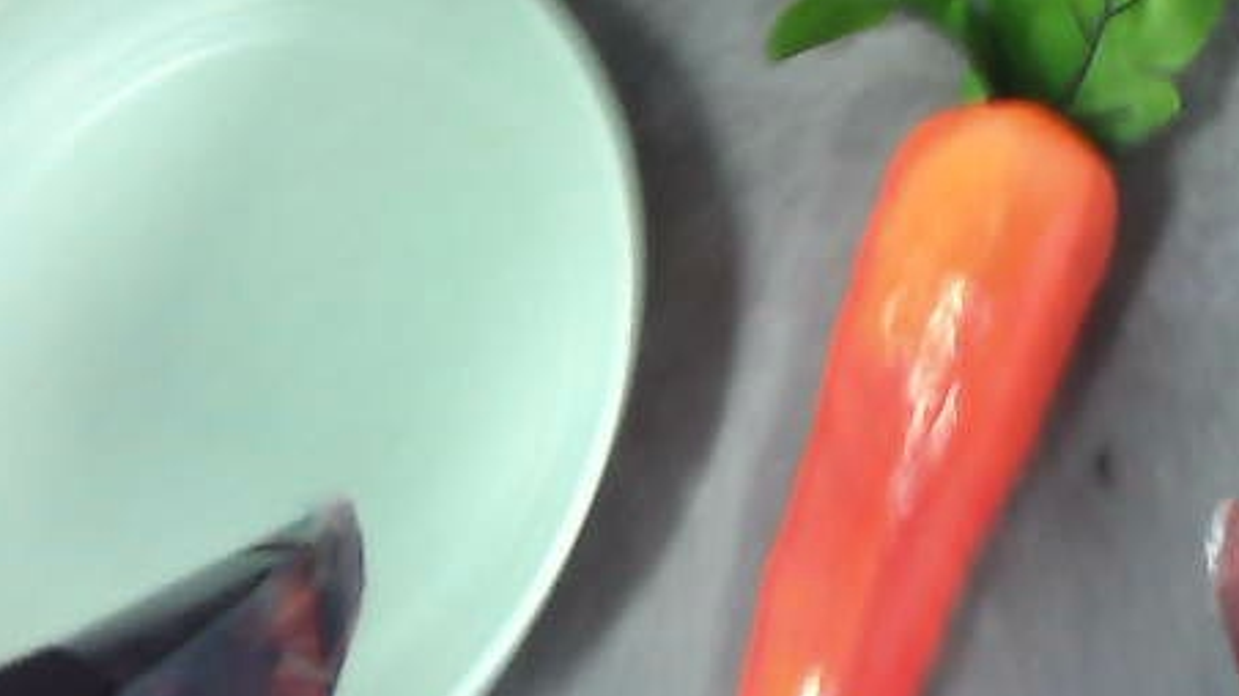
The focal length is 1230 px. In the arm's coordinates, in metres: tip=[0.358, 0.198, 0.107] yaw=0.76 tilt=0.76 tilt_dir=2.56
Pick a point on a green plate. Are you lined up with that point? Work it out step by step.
Green plate: pixel (228, 330)
Spot straight below the gripper: (884, 612)
Gap right in the image ≈ -0.143 m
Gap up in the image ≈ 0.064 m
Image right, in the arm's axes = (cos(yaw), sin(yaw)) = (cos(0.76), sin(0.76)) = (0.725, 0.689)
Image up, in the arm's axes = (-sin(yaw), cos(yaw)) = (-0.689, 0.725)
Move = gap right × image right + gap up × image up = -0.143 × (0.725, 0.689) + 0.064 × (-0.689, 0.725) = (-0.148, -0.052) m
Target = tip + move = (0.358, 0.198) + (-0.148, -0.052) = (0.210, 0.146) m
Length of the move = √((-0.148)² + (-0.052)²) = 0.157 m
Lined up (within 0.02 m)? 0.157 ≥ 0.02, so no
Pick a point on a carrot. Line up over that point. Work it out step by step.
Carrot: pixel (927, 467)
Spot straight below the gripper: (884, 612)
Gap right in the image ≈ 0.008 m
Gap up in the image ≈ 0.023 m
Image right, in the arm's axes = (cos(yaw), sin(yaw)) = (cos(0.76), sin(0.76)) = (0.725, 0.689)
Image up, in the arm's axes = (-sin(yaw), cos(yaw)) = (-0.689, 0.725)
Move = gap right × image right + gap up × image up = 0.008 × (0.725, 0.689) + 0.023 × (-0.689, 0.725) = (-0.010, 0.022) m
Target = tip + move = (0.358, 0.198) + (-0.010, 0.022) = (0.348, 0.220) m
Length of the move = √((-0.010)² + 0.022²) = 0.024 m
Already lined up (within 0.02 m)? 0.024 ≥ 0.02, so no
